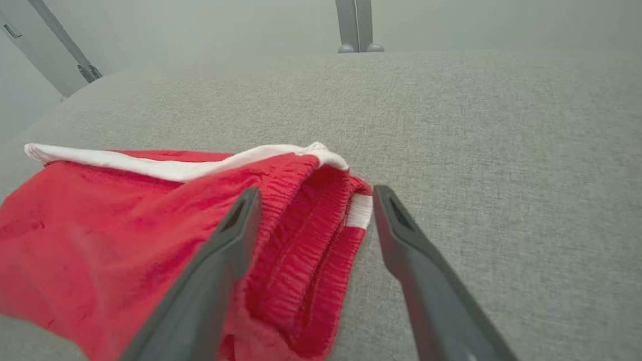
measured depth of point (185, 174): 178 mm
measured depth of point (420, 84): 254 mm
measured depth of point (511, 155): 181 mm
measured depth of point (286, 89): 289 mm
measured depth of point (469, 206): 163 mm
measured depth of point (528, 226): 150 mm
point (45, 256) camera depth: 165 mm
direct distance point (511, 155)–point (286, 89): 206 mm
